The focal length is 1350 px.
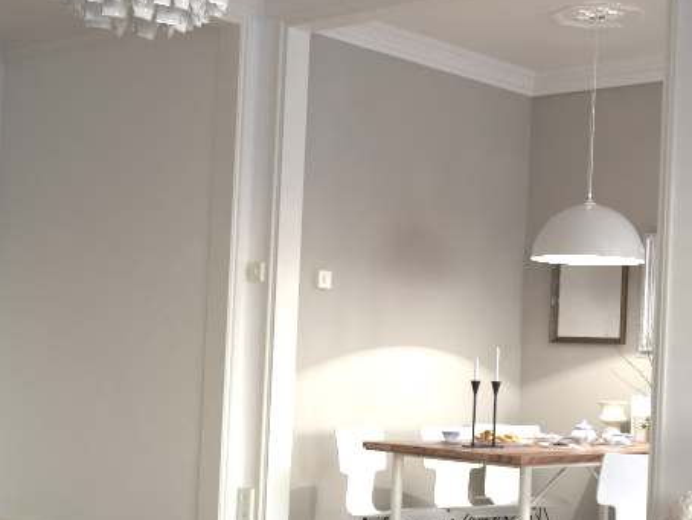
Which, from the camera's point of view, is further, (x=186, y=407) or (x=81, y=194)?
(x=81, y=194)

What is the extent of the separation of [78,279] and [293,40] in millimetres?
1739

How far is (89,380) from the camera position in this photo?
6850 millimetres

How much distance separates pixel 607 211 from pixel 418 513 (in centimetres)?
164

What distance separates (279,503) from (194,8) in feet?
12.7

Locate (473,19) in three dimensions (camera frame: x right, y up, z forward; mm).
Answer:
(620, 1170, 6650)

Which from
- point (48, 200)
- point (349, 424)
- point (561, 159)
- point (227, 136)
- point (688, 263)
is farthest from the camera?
point (561, 159)

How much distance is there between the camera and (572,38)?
22.8 feet

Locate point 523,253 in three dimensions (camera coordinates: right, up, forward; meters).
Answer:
(1.03, 0.03, 7.82)

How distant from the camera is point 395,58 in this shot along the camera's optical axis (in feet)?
23.0

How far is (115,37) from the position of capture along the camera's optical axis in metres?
6.90

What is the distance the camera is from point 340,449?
20.3ft

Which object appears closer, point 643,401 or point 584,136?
point 643,401

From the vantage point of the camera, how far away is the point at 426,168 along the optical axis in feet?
23.6

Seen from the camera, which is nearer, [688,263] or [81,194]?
[688,263]

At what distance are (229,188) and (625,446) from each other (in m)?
2.24

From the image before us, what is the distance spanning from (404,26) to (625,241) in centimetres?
162

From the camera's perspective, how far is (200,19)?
267cm

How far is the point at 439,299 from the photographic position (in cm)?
726

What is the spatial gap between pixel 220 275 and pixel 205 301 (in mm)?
161

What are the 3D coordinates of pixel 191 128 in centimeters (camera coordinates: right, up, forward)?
(-73, 62, 645)

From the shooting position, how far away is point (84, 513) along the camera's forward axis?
6.79 metres

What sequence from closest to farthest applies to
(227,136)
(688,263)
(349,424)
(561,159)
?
(688,263)
(227,136)
(349,424)
(561,159)
